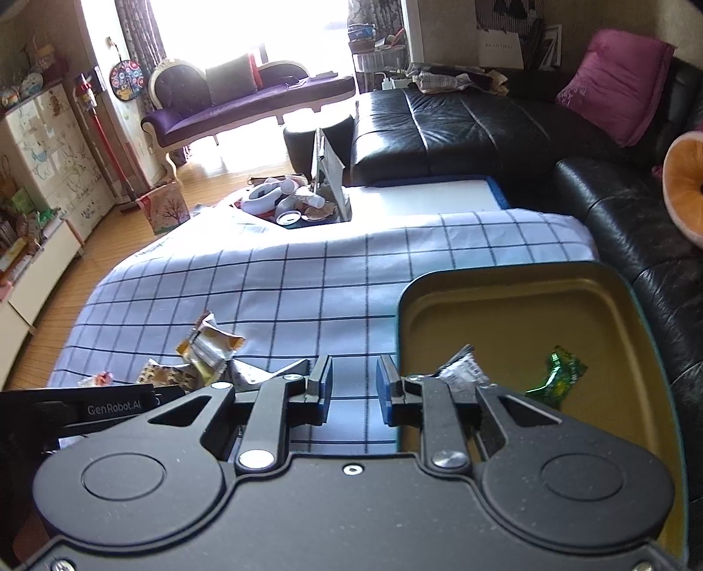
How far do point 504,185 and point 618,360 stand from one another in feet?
2.998

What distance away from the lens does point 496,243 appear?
11.90 inches

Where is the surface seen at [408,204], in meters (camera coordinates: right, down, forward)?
(0.152, -0.235, 0.916)

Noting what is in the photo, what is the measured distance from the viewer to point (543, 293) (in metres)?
0.250

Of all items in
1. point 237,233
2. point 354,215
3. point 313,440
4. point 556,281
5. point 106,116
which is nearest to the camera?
point 313,440

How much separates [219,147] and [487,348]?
2979 millimetres

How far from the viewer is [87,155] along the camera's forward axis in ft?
5.829

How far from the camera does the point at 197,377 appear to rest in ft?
0.844

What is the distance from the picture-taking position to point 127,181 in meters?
1.943

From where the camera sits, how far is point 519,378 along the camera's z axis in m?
0.214

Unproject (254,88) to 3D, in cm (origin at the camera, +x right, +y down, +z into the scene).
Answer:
(-77.6, -151.8, 210.9)

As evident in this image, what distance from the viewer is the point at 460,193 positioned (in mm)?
921

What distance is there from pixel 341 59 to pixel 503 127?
1826 mm

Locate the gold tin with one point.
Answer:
[505, 308]

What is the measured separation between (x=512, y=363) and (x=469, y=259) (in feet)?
0.361

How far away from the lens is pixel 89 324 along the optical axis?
1.057 ft

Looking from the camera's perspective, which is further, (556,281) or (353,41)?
(353,41)

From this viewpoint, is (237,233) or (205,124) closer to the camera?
(237,233)
